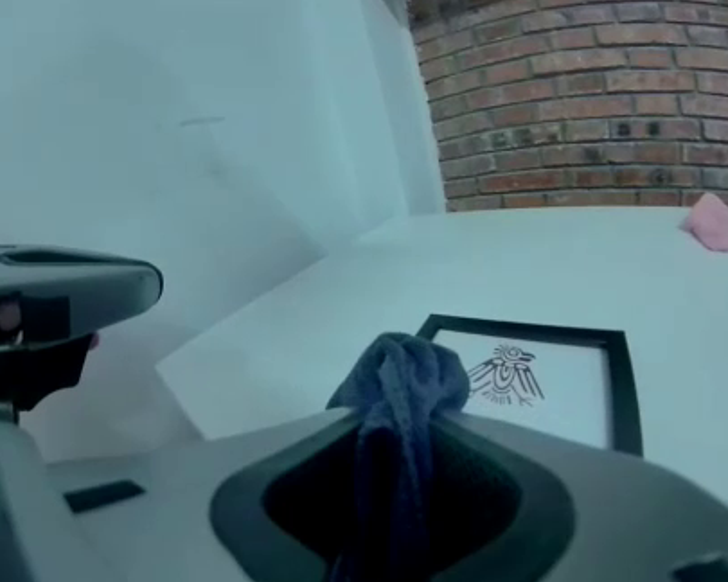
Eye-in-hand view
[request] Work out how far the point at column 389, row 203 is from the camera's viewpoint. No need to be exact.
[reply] Approx. 27 inches
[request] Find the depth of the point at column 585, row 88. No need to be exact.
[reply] Approx. 17 inches
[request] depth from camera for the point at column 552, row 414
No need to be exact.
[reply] Approx. 5 inches
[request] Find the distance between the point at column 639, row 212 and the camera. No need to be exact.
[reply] Approx. 13 inches
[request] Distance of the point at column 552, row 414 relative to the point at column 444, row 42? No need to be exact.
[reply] Approx. 34 inches
